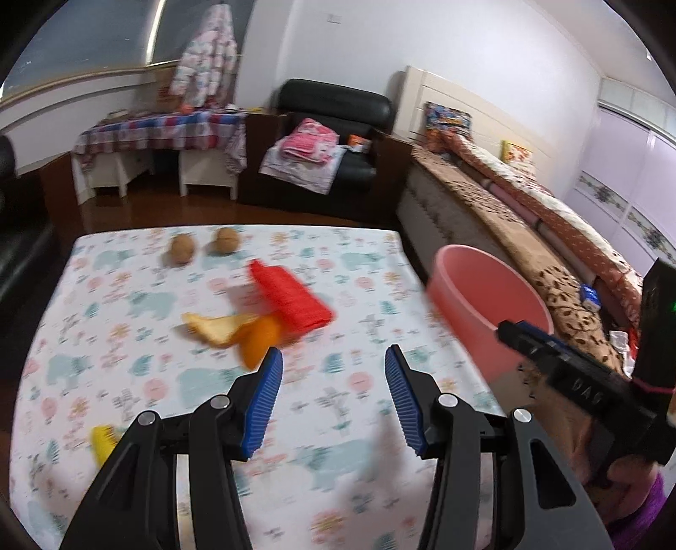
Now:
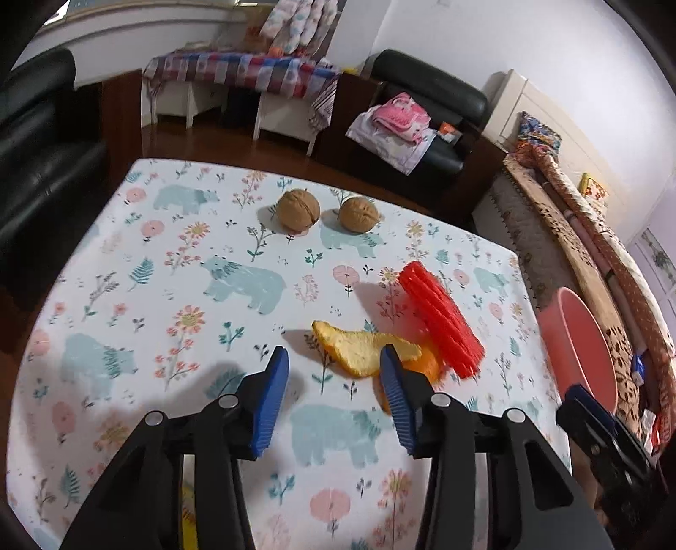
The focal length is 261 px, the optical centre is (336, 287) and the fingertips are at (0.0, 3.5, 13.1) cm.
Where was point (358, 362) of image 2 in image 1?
[218, 335]
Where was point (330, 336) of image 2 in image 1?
[200, 323]
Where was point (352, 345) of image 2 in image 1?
[217, 327]
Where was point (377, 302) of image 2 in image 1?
[242, 297]
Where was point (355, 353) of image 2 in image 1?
[220, 331]
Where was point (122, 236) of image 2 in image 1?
[76, 291]
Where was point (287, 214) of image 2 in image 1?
[174, 253]
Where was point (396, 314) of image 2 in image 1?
[256, 302]
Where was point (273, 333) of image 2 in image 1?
[168, 329]
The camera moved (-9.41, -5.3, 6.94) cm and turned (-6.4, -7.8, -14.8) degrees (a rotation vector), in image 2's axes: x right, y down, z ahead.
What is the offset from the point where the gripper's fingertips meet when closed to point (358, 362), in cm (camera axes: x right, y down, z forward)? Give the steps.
Match in image 1: (218, 335)
Lens distortion: too large to triangulate
Estimated depth ≈ 15.8 cm
Right of the camera ≈ 1.4 cm
Down from the camera ≈ 4.7 cm
From the fingertips = (right, down, depth) - fingertips = (1.4, 4.7, 15.8) - (0.0, 3.5, 13.1) = (1.4, 1.2, 2.7) cm
Between the fingers? no
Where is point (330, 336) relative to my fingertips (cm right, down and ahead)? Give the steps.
Match in image 1: (200, 323)
Lens distortion: too large to triangulate
Estimated depth ≈ 15.8 cm
Right of the camera = (x - centre x) × depth / focal length = (330 - 336) × 15.8 / 261 = -0.4 cm
Down from the camera = (y - centre y) × depth / focal length = (336 - 287) × 15.8 / 261 = 3.0 cm
From the fingertips = (right, down, depth) - fingertips = (-0.4, 3.0, 15.8) - (0.0, 3.5, 13.1) = (-0.4, -0.5, 2.7) cm
Between the fingers? no
